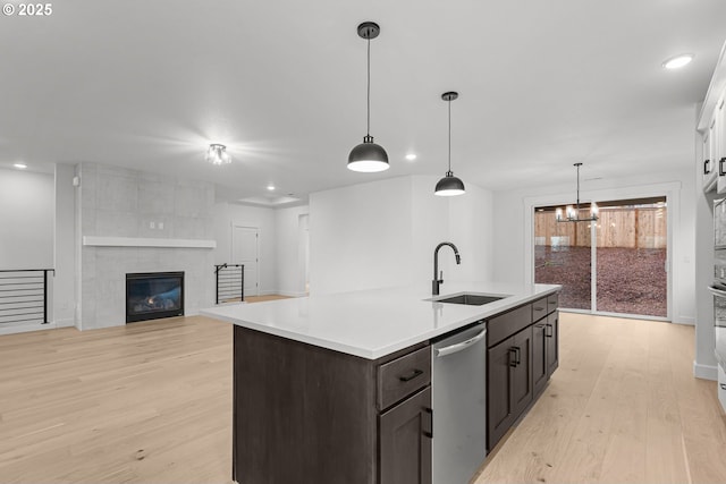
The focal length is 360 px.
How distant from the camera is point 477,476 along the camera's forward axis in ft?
6.37

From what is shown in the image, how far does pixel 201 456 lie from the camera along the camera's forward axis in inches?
83.2

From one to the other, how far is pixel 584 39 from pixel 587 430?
2.57 metres

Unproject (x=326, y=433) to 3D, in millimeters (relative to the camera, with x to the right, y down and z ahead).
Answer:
(-142, 739, 1381)

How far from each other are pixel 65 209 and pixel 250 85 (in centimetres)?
477

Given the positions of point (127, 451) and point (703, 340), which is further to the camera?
point (703, 340)

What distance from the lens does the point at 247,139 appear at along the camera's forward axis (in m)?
4.35

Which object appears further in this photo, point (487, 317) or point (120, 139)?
point (120, 139)

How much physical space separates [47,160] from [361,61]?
5474 mm

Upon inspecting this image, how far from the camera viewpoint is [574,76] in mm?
2770

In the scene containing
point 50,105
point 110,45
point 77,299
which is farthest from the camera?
point 77,299

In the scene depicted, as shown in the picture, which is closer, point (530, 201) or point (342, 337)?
point (342, 337)

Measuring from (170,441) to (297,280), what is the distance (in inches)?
307

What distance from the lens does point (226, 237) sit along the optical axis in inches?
375

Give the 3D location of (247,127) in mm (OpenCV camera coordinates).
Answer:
(-1253, -1247, 3900)

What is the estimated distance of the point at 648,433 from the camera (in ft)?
7.82

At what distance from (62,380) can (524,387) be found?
13.1 ft

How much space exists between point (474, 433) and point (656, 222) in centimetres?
639

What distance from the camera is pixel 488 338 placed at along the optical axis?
6.40ft

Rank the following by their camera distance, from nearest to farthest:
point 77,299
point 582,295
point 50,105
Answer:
1. point 50,105
2. point 77,299
3. point 582,295

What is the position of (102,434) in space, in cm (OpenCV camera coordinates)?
(-171, 126, 235)

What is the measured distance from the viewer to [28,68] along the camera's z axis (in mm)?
2629

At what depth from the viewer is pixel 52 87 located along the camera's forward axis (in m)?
2.95
